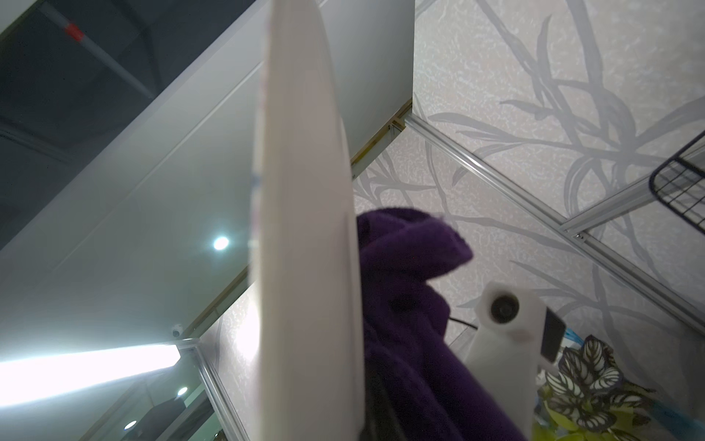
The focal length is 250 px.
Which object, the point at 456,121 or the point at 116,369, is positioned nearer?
the point at 116,369

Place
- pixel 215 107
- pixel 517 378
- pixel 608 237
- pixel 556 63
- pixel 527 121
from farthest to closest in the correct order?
pixel 215 107
pixel 608 237
pixel 527 121
pixel 556 63
pixel 517 378

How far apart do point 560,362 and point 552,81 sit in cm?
47.6

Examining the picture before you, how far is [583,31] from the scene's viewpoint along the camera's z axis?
371 mm

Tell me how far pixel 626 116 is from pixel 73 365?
3.602 ft

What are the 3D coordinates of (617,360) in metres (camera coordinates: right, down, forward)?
(0.628, 0.295, 0.567)

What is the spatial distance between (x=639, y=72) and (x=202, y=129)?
5.793 ft

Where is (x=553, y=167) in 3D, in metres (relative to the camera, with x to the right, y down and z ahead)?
(0.482, -0.118, 0.569)

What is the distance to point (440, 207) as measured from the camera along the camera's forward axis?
77.2 cm

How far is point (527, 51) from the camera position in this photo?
44.7 cm

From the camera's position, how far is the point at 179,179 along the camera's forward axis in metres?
1.613

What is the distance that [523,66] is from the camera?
471 millimetres

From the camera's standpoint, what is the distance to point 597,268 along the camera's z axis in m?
0.625

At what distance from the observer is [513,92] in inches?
20.59

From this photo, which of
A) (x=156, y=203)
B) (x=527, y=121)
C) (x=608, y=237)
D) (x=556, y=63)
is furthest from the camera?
(x=156, y=203)

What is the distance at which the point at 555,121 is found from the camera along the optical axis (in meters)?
0.496

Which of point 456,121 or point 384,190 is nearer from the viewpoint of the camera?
point 456,121

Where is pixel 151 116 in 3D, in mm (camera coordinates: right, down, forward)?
(-1015, -519, 1300)

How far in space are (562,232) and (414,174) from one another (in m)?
0.419

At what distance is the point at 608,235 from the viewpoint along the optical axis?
58.0cm

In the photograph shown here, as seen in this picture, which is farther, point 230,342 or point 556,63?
point 230,342

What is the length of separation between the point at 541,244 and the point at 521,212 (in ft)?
0.307

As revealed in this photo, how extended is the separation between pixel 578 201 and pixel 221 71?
1.654 meters
